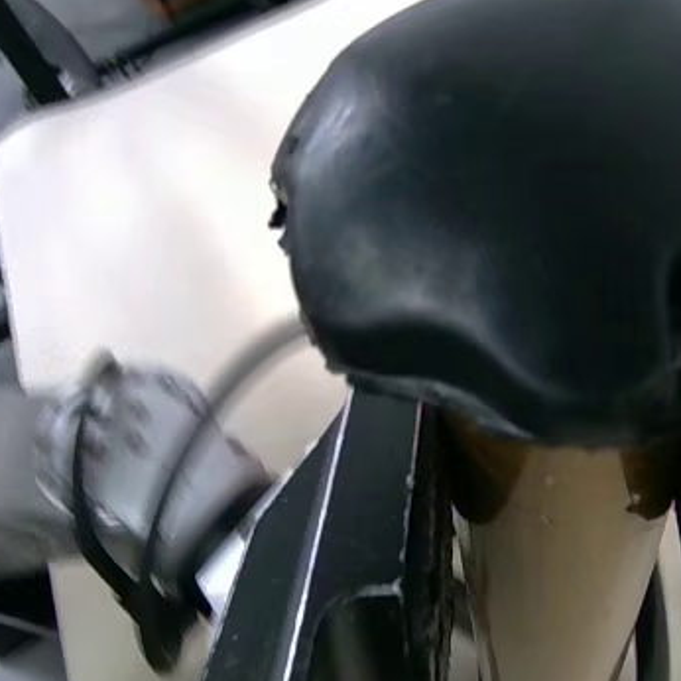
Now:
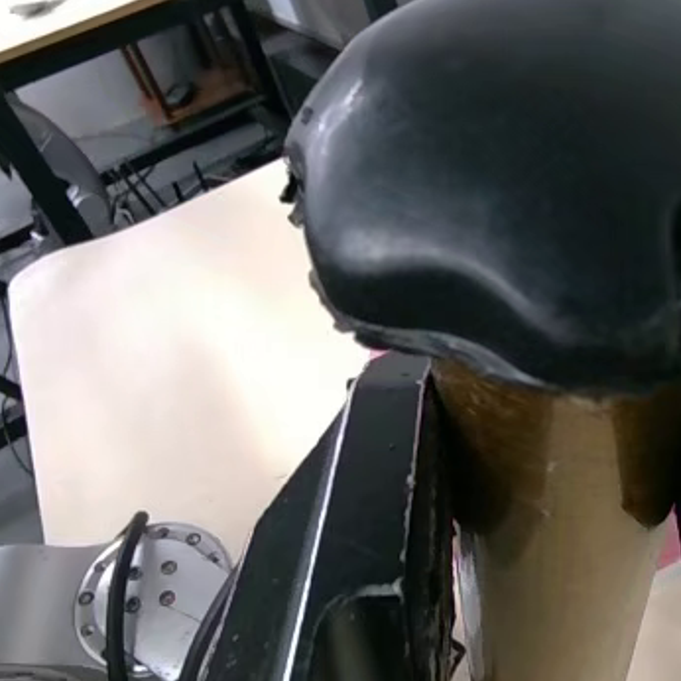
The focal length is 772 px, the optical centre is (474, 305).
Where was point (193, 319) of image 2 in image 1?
[183, 182]
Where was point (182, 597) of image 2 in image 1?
[152, 442]
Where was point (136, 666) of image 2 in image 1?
[102, 513]
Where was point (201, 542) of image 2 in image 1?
[175, 385]
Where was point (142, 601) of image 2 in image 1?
[111, 449]
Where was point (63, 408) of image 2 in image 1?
[47, 273]
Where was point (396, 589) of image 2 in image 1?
on the gripper
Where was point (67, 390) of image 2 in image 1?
[51, 255]
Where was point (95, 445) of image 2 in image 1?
[80, 309]
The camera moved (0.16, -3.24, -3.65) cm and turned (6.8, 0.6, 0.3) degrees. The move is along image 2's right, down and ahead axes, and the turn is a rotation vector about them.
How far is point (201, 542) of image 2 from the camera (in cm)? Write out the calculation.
Match in image 1: (175, 385)
Lens distortion: small
Corrected for the turn = (175, 385) rotated by (-6.8, -0.6, -0.3) degrees = (160, 481)
Parallax in y = 481 − 542 = -61 px
Pixels from centre = 481 − 305 = 176 px
Depth = (focal length × move down − pixels from centre × move ahead) / parallax = (772 × (-3.24) − 176 × (-3.65)) / (-61) = (-2501.28 − (-642.4)) / (-61) = -1858.88 / (-61) = 30.5 cm
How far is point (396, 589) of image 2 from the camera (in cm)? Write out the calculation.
Match in image 1: it moves with the camera, so can't triangulate
Depth by eye ≈ 5.7 cm
